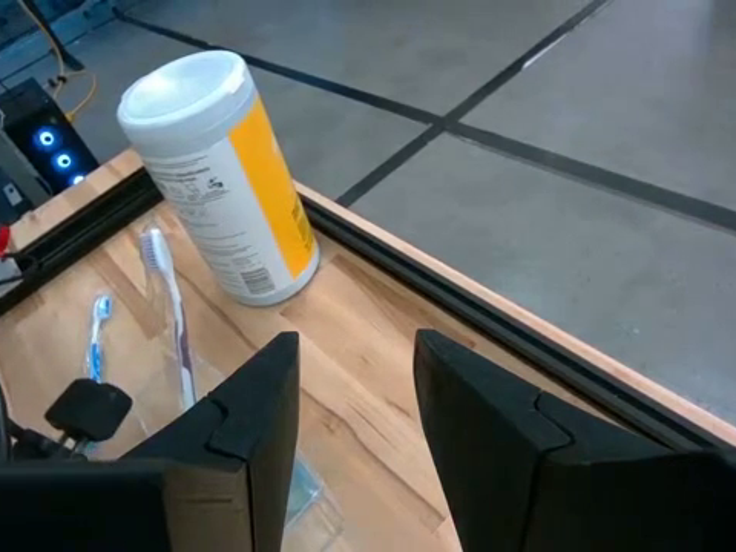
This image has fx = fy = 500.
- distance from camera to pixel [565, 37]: 2.29m.
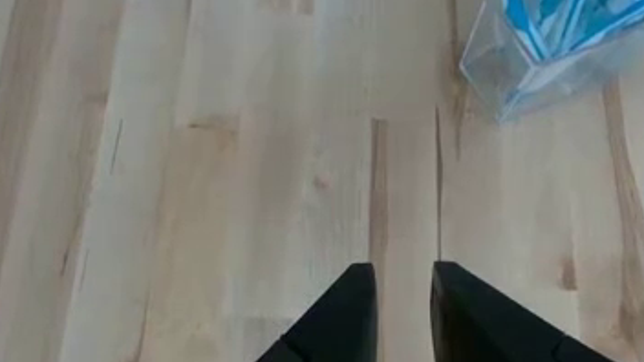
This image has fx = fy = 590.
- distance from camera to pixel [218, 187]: 0.38m.
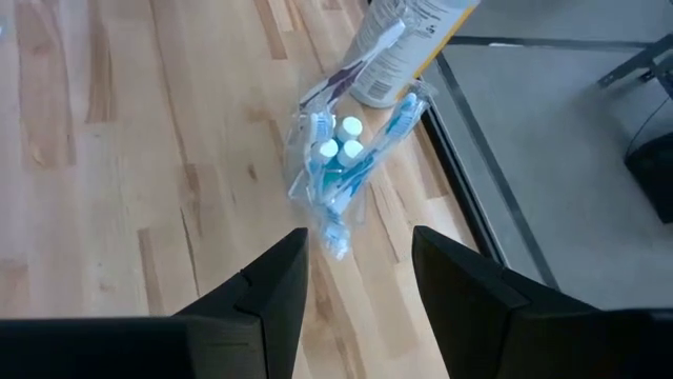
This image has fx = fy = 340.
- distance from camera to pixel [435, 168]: 0.50m.
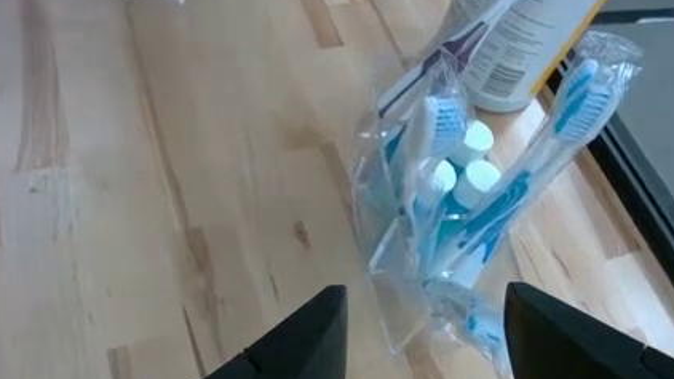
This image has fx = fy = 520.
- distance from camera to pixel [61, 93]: 0.38m.
